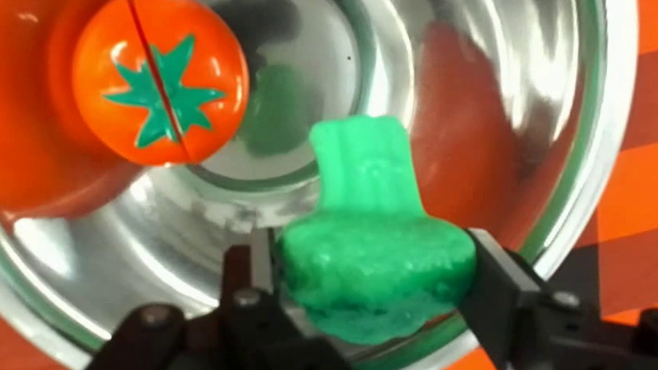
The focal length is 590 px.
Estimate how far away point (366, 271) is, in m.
0.141
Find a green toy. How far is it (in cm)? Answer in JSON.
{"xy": [371, 263], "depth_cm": 14.2}
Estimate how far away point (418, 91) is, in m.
0.220
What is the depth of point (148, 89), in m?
0.181
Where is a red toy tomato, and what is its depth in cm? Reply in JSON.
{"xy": [160, 84], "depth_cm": 18.1}
